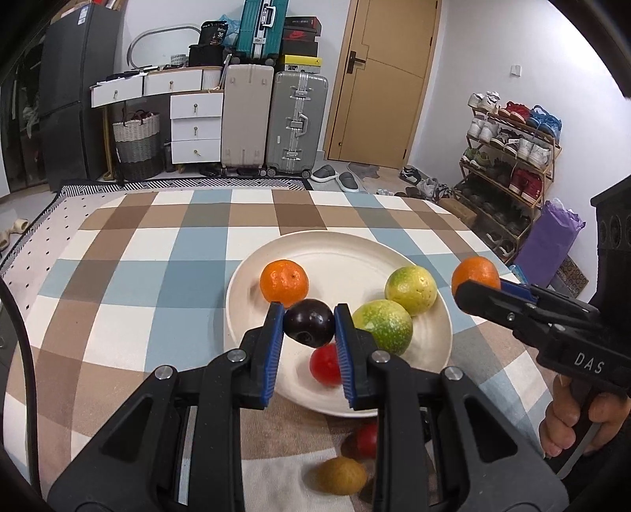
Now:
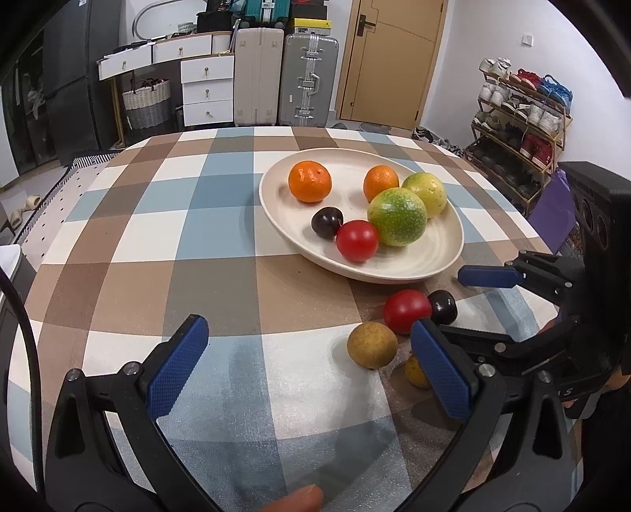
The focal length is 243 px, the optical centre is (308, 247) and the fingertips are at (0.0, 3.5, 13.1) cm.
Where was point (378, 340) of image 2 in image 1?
[346, 480]
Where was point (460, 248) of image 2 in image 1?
[449, 352]
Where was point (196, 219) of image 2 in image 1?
[164, 320]
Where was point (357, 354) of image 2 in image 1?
[326, 487]
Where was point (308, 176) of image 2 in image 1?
[281, 283]
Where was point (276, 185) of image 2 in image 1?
[248, 283]
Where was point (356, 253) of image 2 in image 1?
[330, 380]
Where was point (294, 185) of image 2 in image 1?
[266, 290]
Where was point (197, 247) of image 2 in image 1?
[166, 358]
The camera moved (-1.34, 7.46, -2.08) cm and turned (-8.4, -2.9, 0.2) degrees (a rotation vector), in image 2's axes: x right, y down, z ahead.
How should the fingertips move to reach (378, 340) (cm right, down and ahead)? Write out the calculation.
Same point in image 1: (346, 480)
Lens distortion: too large to triangulate
Estimated depth ~ 14.2 cm
Right of the camera ~ 4.4 cm
Down from the camera ~ 5.9 cm
From the fingertips = (right, down, depth) - fingertips = (4.4, 5.9, 14.2) - (0.0, 3.5, 13.1) = (4.4, 2.4, 1.1) cm
Is that point where the fingertips would close? no
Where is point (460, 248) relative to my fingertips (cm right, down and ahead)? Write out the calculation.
Same point in image 1: (449, 352)
Lens distortion: too large to triangulate
Estimated depth ~ 20.9 cm
Right of the camera ~ 15.2 cm
Down from the camera ~ 0.1 cm
From the fingertips = (right, down, depth) - fingertips = (15.2, 0.1, 20.9) - (0.0, 3.5, 13.1) = (15.2, -3.4, 7.8) cm
Is that point where the fingertips would close? no
